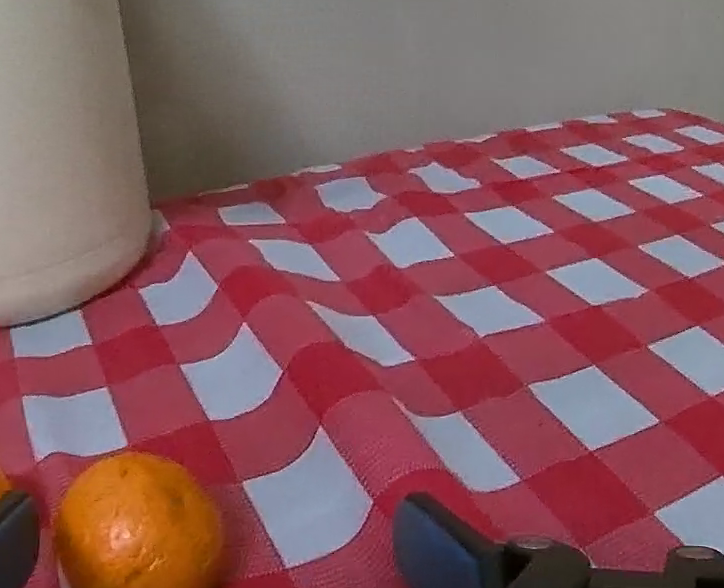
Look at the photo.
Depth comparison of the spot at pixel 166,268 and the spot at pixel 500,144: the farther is the spot at pixel 500,144.
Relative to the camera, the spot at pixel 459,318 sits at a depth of 27.7 centimetres.
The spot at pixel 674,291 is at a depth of 29.5 centimetres.
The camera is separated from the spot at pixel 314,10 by 41.8 centimetres.
